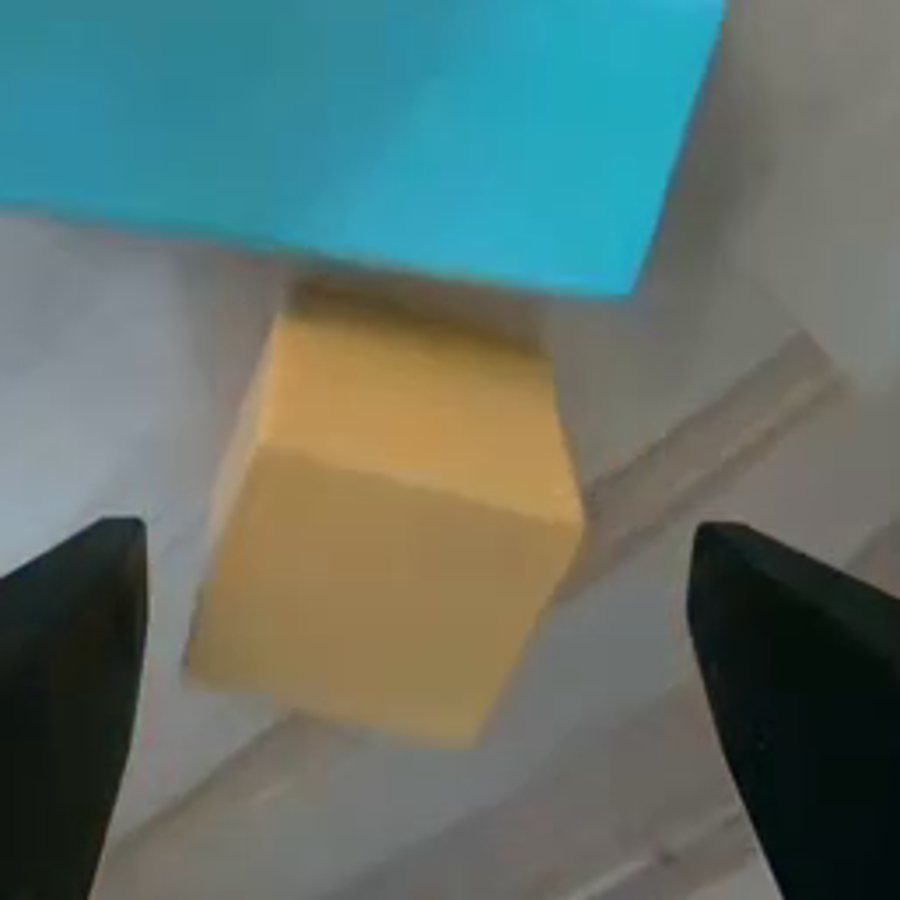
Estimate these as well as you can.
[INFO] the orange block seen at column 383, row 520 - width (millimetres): 30
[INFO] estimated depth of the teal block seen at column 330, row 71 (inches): 4
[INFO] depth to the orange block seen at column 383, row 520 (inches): 4
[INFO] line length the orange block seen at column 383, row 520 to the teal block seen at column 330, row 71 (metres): 0.04
